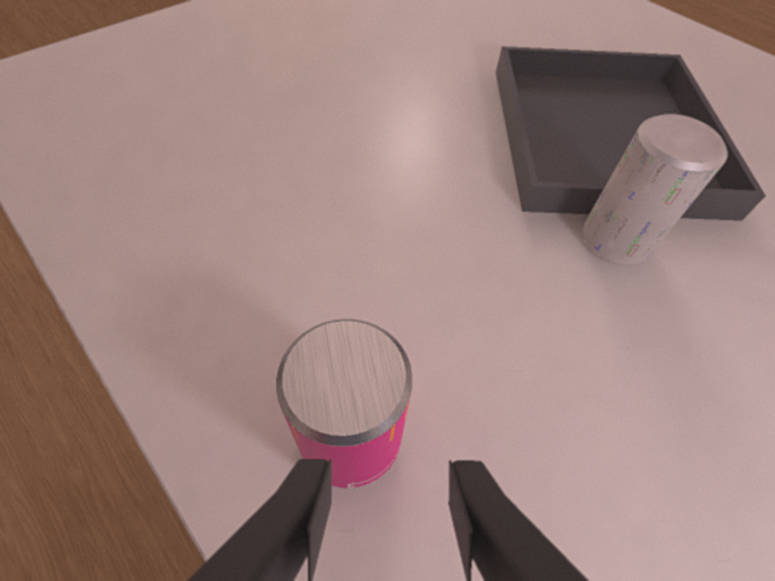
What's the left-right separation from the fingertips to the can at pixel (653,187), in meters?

Something like 0.204 meters right.

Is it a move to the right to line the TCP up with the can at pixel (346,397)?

no

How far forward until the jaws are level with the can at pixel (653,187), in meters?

The can at pixel (653,187): 0.239 meters.

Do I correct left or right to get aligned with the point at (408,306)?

Confirmed: right.

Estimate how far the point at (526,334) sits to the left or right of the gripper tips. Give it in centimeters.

11.4 centimeters right to line up with the point at (526,334).

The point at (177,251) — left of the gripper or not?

yes

